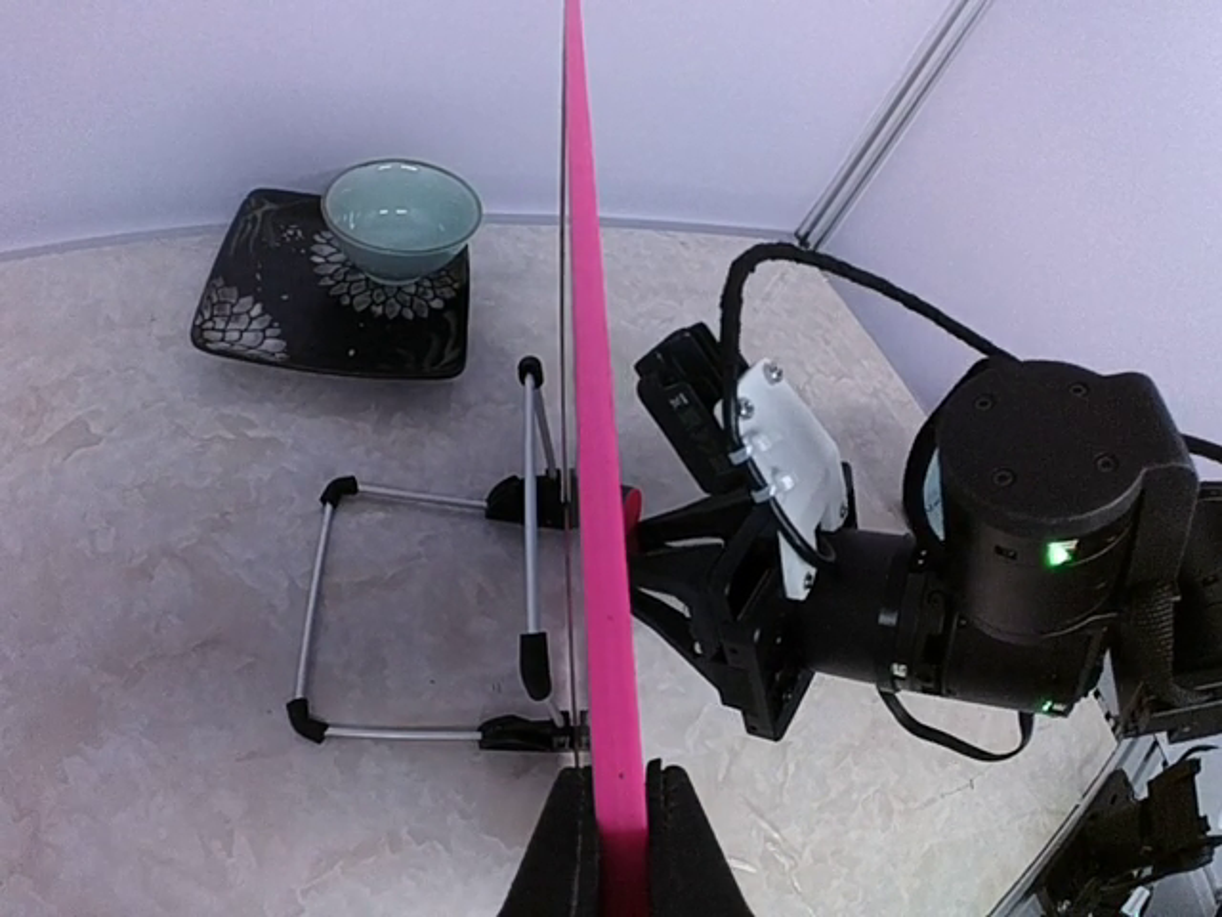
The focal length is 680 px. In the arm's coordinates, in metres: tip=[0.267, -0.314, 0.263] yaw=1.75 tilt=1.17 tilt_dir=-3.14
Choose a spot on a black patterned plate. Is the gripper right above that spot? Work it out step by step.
Black patterned plate: at (287, 304)
Where the gripper would land: (419, 869)
Offset right in the picture ~ -0.153 m
Offset up in the picture ~ 0.346 m
Picture right, in the arm's axes = (cos(yaw), sin(yaw)) = (cos(1.75), sin(1.75)) = (-0.178, 0.984)
Picture up, in the arm's axes = (-sin(yaw), cos(yaw)) = (-0.984, -0.178)
Move = offset right * picture right + offset up * picture up = -0.153 * (-0.178, 0.984) + 0.346 * (-0.984, -0.178) = (-0.313, -0.212) m
New position = tip + move = (0.267, -0.314) + (-0.313, -0.212) = (-0.046, -0.526) m
Length of the move = sqrt((-0.313)**2 + (-0.212)**2) = 0.378 m
Lined up (within 0.02 m)? 0.378 >= 0.02, so no
